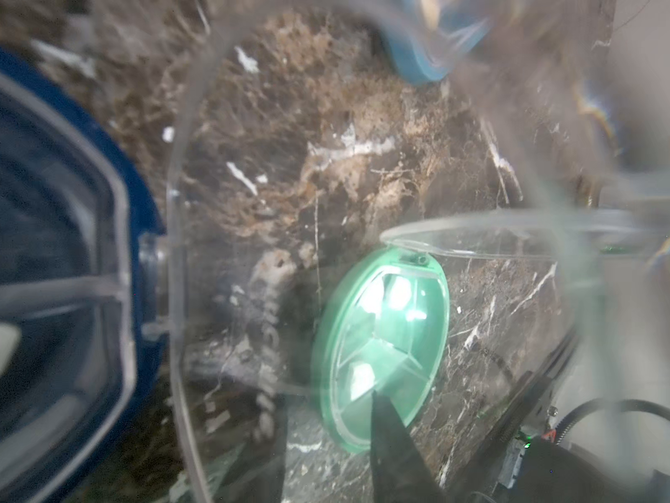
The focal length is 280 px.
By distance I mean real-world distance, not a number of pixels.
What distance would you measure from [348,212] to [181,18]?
0.221 feet

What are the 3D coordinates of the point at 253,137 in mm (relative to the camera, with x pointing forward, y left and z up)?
(78, 23, 29)

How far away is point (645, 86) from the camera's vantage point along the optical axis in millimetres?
363

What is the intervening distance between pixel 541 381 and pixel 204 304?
1.264 feet

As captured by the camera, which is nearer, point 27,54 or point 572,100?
point 27,54

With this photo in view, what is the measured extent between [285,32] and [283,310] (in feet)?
0.252

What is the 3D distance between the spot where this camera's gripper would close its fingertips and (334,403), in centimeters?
0.6

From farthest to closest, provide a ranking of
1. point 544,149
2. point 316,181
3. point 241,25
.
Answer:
point 544,149
point 316,181
point 241,25

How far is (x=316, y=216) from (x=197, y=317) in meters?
0.046

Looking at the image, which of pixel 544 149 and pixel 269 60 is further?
pixel 544 149

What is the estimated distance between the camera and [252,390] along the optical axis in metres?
0.089

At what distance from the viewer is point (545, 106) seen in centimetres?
22.3

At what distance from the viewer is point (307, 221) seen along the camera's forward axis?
3.67 inches

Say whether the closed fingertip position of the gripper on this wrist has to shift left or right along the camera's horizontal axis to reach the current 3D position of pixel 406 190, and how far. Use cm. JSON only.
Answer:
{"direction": "right", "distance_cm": 3.2}

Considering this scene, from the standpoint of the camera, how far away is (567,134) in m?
0.274

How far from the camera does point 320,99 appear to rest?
0.090 metres

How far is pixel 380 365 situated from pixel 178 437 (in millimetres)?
73

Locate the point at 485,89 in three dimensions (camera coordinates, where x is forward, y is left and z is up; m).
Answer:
(0.158, -0.084, 0.085)

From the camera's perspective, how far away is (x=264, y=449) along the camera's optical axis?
2.76 inches

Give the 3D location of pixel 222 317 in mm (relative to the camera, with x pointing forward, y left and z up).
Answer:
(79, 32, -17)

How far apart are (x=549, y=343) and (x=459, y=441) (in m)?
0.232

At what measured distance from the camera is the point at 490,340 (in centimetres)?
21.8

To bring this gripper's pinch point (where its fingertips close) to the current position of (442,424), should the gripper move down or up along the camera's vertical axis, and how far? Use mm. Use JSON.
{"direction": "down", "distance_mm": 56}

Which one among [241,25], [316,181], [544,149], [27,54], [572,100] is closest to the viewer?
[27,54]

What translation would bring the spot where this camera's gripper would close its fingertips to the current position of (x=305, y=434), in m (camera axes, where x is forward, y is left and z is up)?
(0.011, 0.010, -0.014)

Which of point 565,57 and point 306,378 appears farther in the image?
point 565,57

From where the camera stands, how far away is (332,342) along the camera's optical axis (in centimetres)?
8.5
